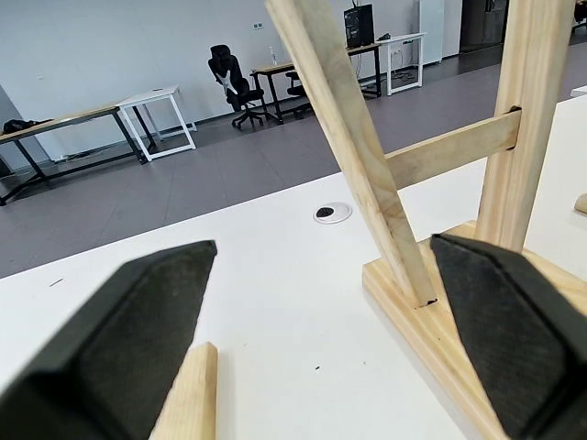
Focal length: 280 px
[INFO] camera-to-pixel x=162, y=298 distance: 7 cm.
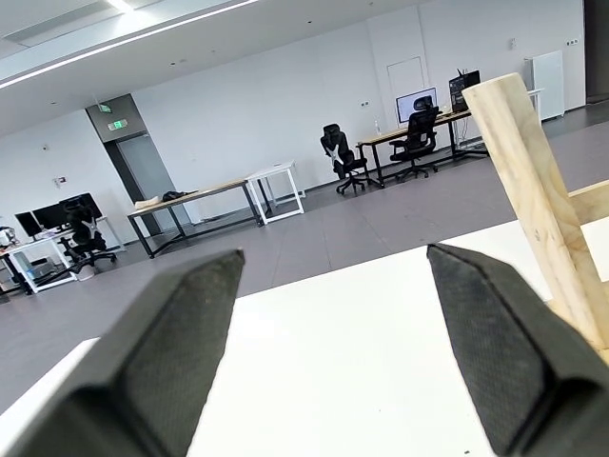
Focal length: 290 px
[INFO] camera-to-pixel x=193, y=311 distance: 7 cm.
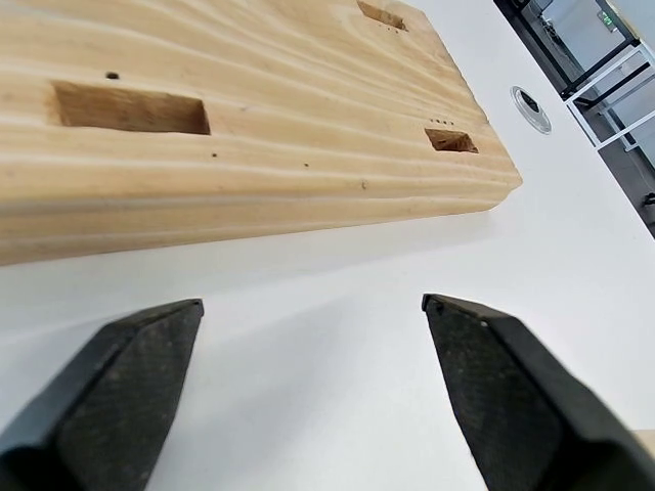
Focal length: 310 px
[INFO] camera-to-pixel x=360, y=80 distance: 14 cm.
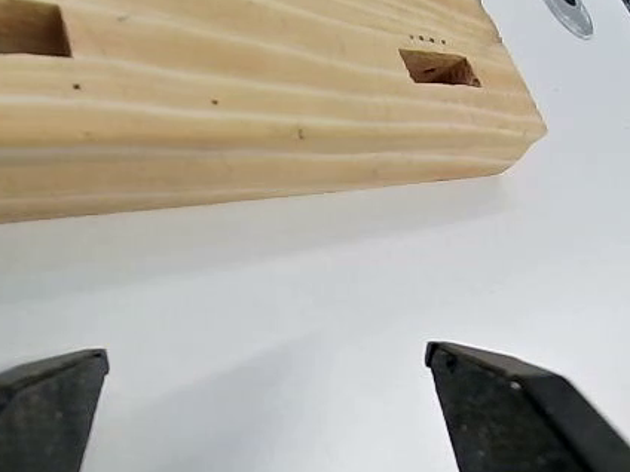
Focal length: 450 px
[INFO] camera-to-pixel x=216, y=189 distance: 13 cm.
